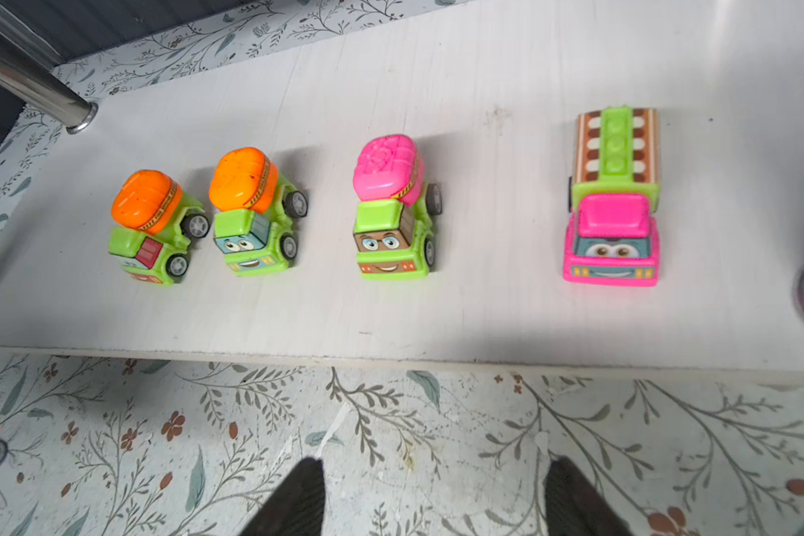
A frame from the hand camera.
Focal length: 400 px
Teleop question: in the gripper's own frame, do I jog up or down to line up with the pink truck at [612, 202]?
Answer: up
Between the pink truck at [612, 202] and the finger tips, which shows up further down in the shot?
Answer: the finger tips
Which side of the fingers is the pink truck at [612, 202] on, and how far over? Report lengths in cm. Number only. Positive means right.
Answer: 5.6
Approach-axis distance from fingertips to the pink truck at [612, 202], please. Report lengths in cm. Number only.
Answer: 5.2
